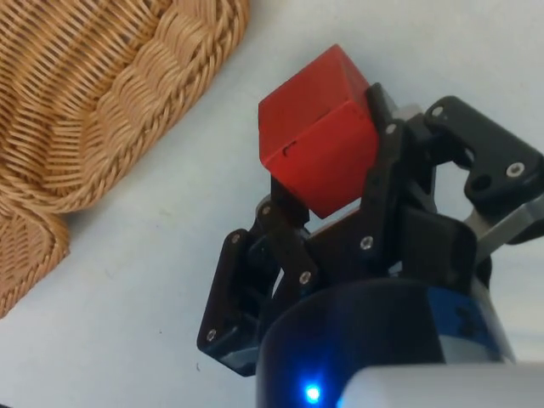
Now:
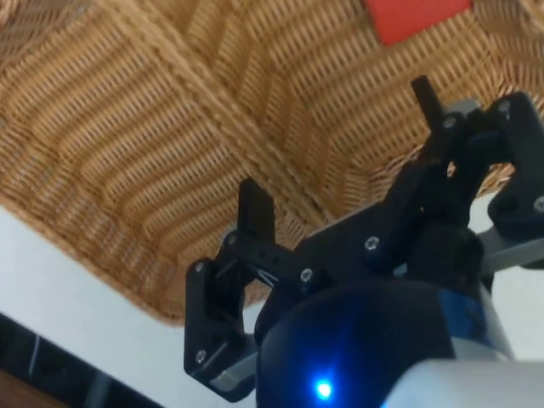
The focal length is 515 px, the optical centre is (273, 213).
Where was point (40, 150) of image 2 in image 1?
out of view
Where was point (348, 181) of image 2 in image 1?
[60, 136]
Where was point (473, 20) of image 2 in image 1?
out of view
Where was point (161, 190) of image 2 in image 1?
out of view
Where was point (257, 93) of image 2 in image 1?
out of view
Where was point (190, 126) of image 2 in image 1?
out of view
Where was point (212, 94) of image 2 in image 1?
out of view
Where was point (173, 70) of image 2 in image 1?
out of view
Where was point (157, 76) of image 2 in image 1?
out of view
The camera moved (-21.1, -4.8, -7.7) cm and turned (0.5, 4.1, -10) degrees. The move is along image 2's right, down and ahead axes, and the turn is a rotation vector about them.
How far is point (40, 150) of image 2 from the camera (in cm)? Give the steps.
Same point in image 1: out of view, so can't triangulate
Depth by eye ~ 42.1 cm
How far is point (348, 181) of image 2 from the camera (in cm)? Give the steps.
Same point in image 1: (60, 136)
Lens distortion: small
With the camera's turn undone = (60, 136) rotated by (-0.5, -4.1, 10) degrees = (33, 98)
Disparity in x = 33 - 348 = -315 px
Pixels from centre = 33 - 273 = -240 px
Depth = (focal length * move right - pixels from centre * move ahead) / disparity = (515 * (-21.1) - (-240) * (-7.7)) / (-315) = (-10866.5 - 1848) / (-315) = -12714.5 / (-315) = 40.4 cm
